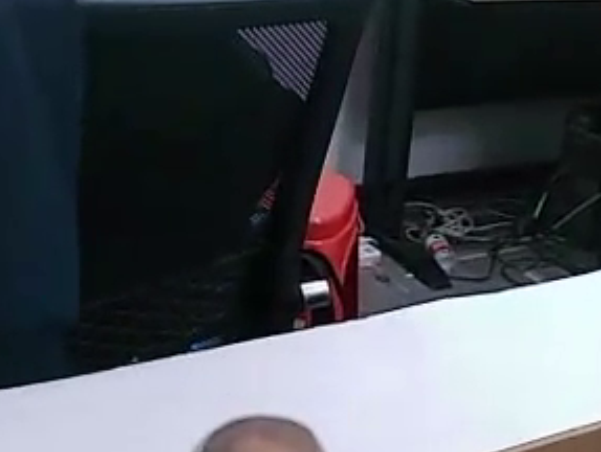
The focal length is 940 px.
From this vantage point, how far off is the spot at pixel (421, 350)?
1. 66.4 centimetres
2. 31.9 centimetres
1

Give me the depth of the spot at pixel (537, 218).
1. 255.1 centimetres
2. 384.2 centimetres
1

Tell me how far into the scene the spot at pixel (273, 356) sits, measured from the camera.
1. 122.8 centimetres
2. 64.5 centimetres
2

what is distance of the spot at pixel (239, 191) to the camera
1. 174.4 centimetres
2. 340.3 centimetres
3. 45.8 centimetres
4. 89.4 centimetres
4

What depth would a depth sensor at the camera report for the spot at pixel (530, 220)?
1. 256.0 centimetres
2. 55.5 centimetres
3. 119.1 centimetres
4. 25.8 centimetres
1

Distance between the spot at pixel (30, 172) and the spot at pixel (377, 130) please
1. 182.9 centimetres
2. 260.3 centimetres
3. 128.5 centimetres
1

Guess how far the spot at pixel (377, 130) is from the lens.
1. 245.7 centimetres
2. 347.9 centimetres
1

